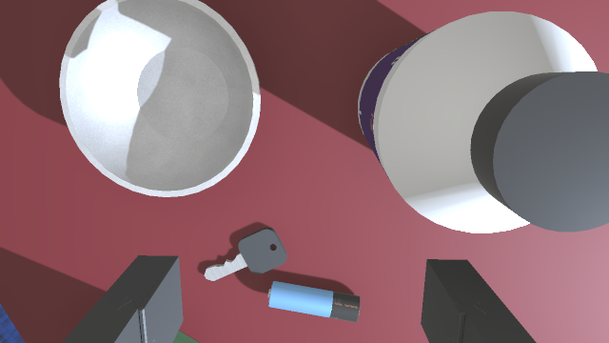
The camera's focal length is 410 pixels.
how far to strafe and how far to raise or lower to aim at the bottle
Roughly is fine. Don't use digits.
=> Right by four centimetres, up by five centimetres
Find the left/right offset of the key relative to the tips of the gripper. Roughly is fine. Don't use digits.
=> Left by three centimetres
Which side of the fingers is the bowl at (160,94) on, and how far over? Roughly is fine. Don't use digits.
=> Left by eight centimetres
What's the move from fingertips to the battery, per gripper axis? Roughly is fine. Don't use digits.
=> Right by one centimetre, down by seven centimetres, forward by ten centimetres
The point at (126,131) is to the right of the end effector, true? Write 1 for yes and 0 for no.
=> 0
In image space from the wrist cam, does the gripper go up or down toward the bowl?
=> Up
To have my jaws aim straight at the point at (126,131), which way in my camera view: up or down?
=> Up
